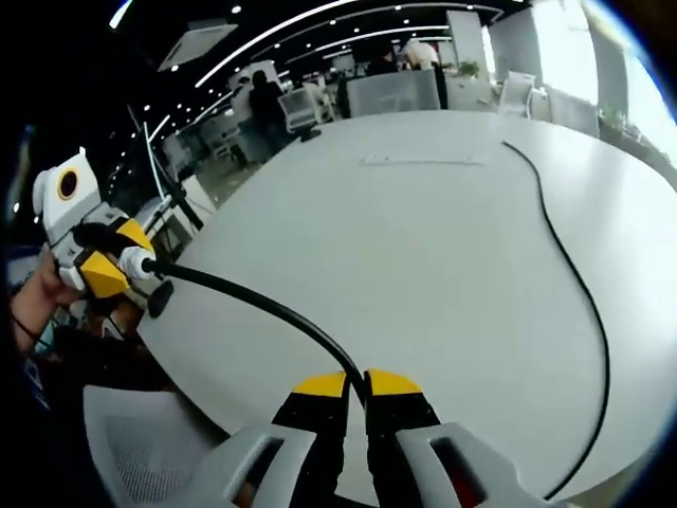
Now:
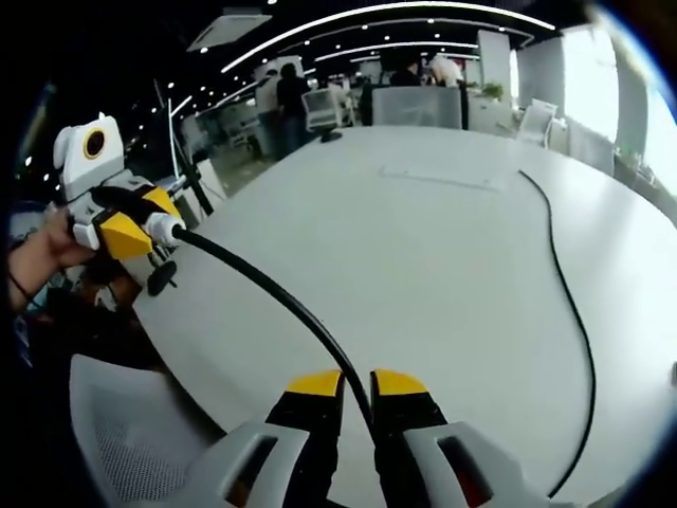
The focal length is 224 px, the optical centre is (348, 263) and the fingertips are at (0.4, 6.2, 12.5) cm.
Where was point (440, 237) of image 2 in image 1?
[428, 219]
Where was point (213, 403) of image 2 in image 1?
[222, 415]
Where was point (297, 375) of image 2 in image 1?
[304, 376]
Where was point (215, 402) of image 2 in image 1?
[224, 414]
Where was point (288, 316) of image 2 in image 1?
[285, 326]
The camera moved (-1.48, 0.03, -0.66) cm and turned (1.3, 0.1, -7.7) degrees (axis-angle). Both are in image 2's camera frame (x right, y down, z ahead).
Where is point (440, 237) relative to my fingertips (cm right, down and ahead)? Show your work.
Same point in image 1: (428, 219)
Lens distortion: small
Without the rotation = (428, 219) rotated by (-1.3, -0.1, 7.7) degrees = (432, 235)
Shift in x = 432 - 440 = -8 px, too small to triangulate
Depth by eye ≈ 32.7 cm
Right of the camera ≈ 14.3 cm
Down from the camera ≈ -4.0 cm
Offset = (right, down, depth) - fingertips = (14.3, -4.0, 32.7) - (0.4, 6.2, 12.5) = (13.9, -10.2, 20.2) cm
Between the fingers? no
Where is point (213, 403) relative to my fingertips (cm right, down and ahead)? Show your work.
Same point in image 1: (222, 415)
Lens distortion: too large to triangulate
Depth by eye ≈ 19.5 cm
Right of the camera ≈ -16.4 cm
Down from the camera ≈ 17.0 cm
Offset = (right, down, depth) - fingertips = (-16.4, 17.0, 19.5) - (0.4, 6.2, 12.5) = (-16.8, 10.8, 7.0) cm
Between the fingers? no
